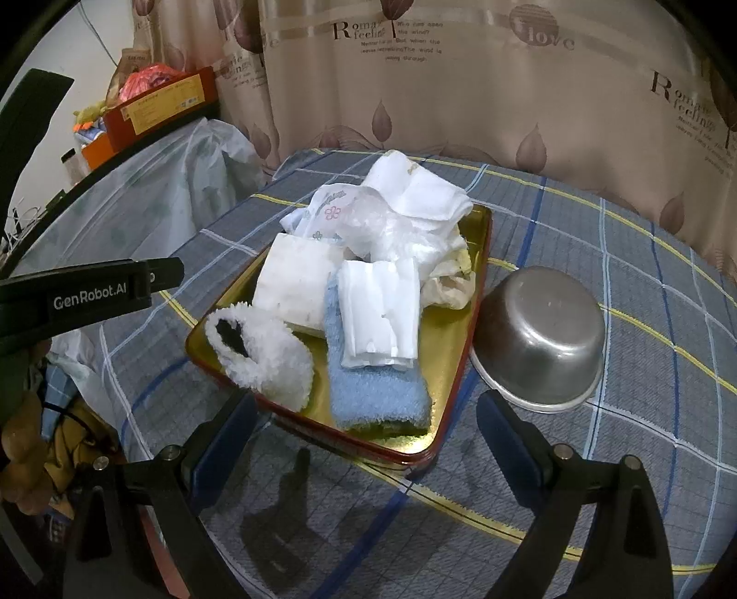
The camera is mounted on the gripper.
where is the white tissue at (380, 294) relative to the camera? answer as x, y, z in centimetres, using x right, y up, z backward.

[0.7, 1.0, -16.1]

